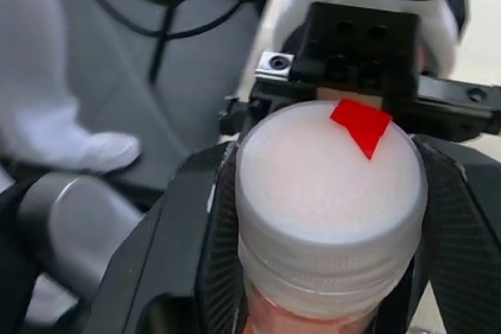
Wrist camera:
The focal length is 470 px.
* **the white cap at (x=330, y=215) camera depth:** 8.1 cm.
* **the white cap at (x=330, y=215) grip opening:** 3.4 cm.
